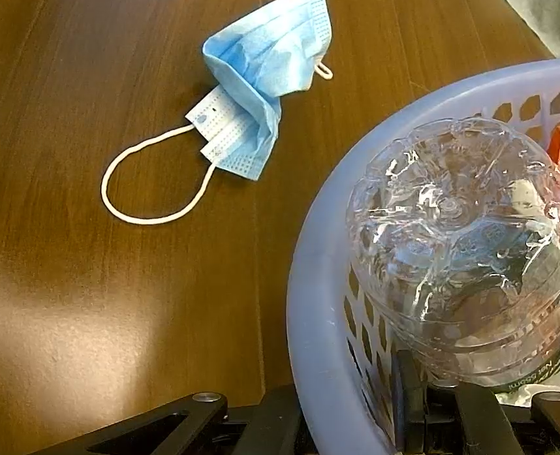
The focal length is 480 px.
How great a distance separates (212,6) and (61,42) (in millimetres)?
99

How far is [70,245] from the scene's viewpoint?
225 mm

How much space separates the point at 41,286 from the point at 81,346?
3.4 centimetres

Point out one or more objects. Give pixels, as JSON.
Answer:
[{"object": "blue face mask", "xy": [260, 81]}, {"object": "clear plastic bottle", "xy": [465, 251]}]

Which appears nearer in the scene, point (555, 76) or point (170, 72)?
point (555, 76)

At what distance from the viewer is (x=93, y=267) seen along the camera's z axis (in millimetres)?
227

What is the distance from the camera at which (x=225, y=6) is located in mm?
299

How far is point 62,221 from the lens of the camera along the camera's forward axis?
0.746 feet

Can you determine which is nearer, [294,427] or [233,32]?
[294,427]

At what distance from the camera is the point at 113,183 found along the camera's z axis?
0.248 m

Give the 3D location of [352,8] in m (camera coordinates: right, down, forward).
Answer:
(0.047, -0.158, 0.326)

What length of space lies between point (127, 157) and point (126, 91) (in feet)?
0.138

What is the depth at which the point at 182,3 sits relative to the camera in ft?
0.950

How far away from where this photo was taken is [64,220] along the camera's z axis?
22.8 cm

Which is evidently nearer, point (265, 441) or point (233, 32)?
point (265, 441)

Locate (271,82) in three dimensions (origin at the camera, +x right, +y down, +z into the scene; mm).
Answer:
(-6, -81, 268)

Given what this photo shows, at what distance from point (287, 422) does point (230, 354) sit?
163 millimetres

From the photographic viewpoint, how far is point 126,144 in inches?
10.16
